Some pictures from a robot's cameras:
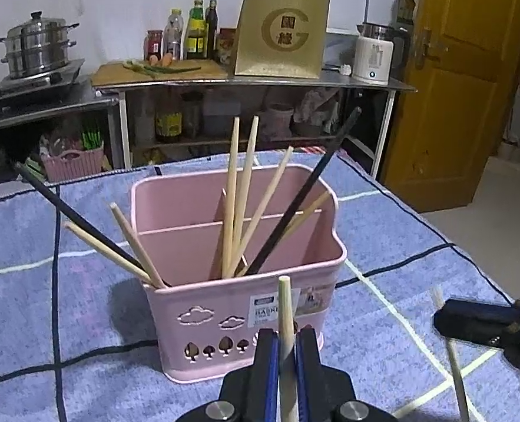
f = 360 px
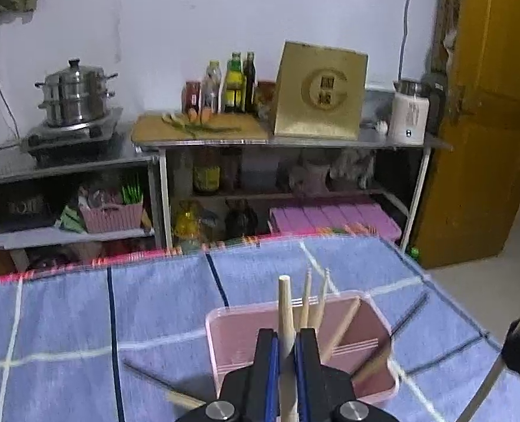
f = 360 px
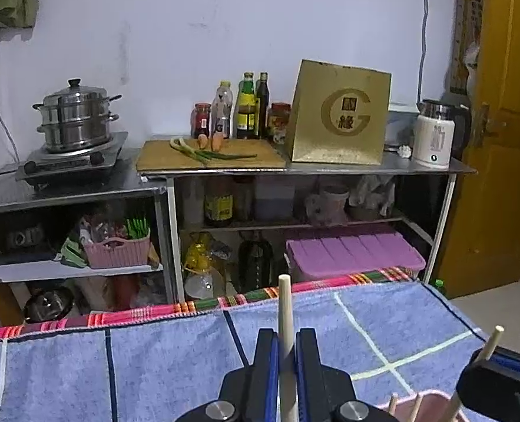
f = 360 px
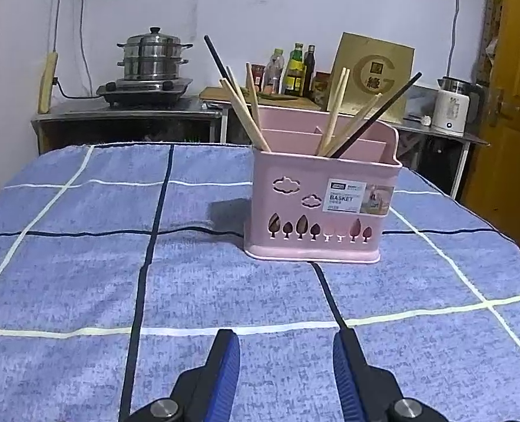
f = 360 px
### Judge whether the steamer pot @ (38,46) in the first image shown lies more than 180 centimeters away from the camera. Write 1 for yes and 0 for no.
0

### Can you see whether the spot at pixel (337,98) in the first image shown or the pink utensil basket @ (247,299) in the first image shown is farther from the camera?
spot at pixel (337,98) in the first image shown

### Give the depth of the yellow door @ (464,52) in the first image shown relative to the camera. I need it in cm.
139.9

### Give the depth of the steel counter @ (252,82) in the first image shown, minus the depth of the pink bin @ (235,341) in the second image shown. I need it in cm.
81.5

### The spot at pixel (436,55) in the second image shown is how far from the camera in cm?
160.4

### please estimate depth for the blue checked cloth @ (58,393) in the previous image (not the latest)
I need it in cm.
33.2

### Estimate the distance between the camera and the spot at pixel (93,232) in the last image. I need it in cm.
37.9

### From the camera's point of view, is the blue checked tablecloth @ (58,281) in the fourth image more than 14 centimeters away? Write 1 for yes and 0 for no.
1

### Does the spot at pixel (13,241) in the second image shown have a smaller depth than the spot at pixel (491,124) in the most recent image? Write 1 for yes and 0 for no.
1

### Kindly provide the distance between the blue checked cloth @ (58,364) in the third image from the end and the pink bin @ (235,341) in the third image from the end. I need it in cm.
25.1

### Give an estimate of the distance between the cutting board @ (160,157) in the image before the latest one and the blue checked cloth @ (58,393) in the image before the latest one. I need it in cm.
84.5

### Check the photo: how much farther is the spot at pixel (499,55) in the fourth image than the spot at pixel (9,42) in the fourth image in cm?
35.2

